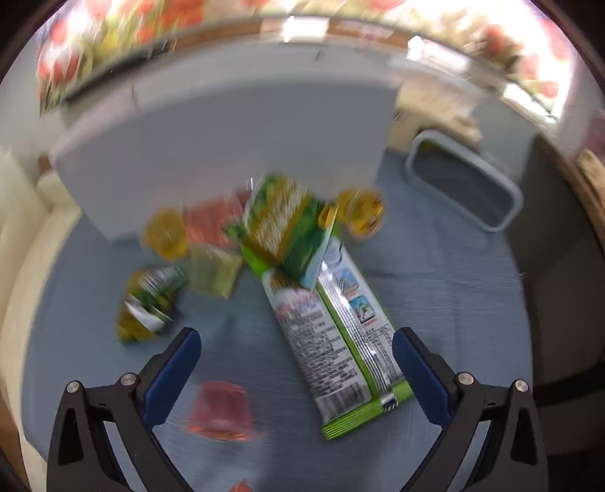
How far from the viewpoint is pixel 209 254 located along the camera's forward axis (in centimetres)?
14.2

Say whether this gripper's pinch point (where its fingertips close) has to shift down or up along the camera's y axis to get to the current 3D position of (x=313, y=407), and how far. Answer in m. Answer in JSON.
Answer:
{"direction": "down", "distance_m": 0.057}

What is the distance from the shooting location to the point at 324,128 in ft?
0.46

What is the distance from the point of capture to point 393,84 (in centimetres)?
11.6

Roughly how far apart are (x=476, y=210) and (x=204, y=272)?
0.27 m

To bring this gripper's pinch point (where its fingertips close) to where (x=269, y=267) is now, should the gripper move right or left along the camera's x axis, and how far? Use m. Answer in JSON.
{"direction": "left", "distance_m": 0.020}

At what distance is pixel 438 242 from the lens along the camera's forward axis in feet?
0.64

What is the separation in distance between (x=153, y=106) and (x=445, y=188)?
0.887 ft

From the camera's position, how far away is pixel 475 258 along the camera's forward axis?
18.7 cm

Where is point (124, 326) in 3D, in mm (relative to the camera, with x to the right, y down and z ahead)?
(-128, 48, 131)

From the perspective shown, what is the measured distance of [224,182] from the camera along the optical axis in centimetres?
16.6

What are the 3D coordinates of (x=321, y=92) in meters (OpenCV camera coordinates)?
(0.015, -0.106, 0.117)

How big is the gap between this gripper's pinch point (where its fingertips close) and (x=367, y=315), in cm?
4.9

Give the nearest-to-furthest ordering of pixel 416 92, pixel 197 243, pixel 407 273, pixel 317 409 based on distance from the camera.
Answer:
1. pixel 317 409
2. pixel 197 243
3. pixel 407 273
4. pixel 416 92

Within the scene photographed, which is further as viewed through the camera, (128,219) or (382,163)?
(382,163)

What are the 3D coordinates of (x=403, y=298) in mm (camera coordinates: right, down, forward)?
(81, 29, 166)

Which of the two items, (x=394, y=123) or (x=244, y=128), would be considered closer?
(x=244, y=128)

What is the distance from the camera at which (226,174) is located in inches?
6.30

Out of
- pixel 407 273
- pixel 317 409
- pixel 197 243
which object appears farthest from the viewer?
pixel 407 273

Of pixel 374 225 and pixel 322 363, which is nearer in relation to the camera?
pixel 322 363

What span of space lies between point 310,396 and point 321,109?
0.605 ft

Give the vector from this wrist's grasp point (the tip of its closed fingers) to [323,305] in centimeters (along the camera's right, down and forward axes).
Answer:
(1.6, -0.6, 1.7)

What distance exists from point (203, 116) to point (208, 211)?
7.6 cm

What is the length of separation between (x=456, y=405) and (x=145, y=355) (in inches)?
7.38

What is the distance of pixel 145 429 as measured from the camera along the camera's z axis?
0.04m

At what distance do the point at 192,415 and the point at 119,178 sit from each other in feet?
0.59

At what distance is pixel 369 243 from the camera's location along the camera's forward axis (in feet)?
0.63
